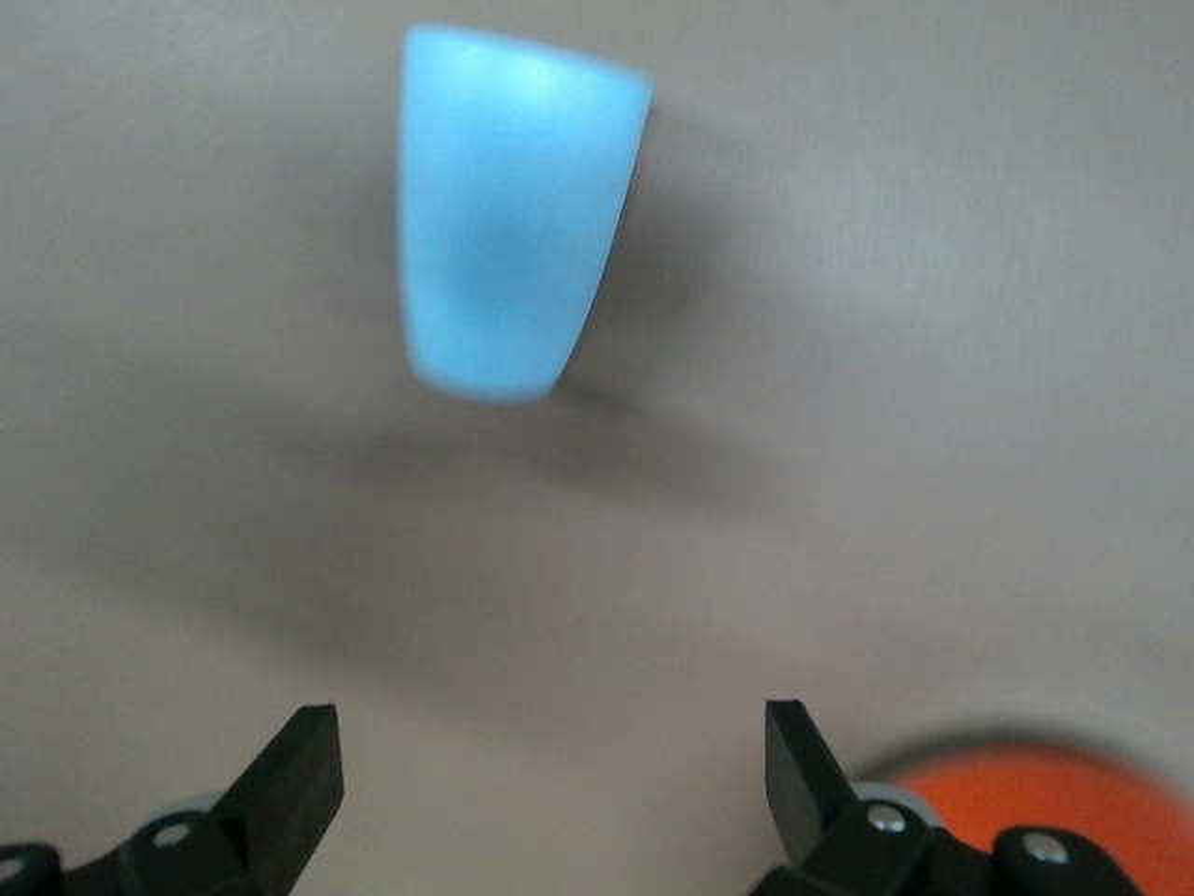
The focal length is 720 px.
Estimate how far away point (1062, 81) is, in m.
0.236
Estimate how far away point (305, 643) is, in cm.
35.2
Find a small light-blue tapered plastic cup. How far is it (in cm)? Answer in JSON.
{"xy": [519, 131], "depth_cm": 20.1}
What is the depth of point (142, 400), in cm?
32.8
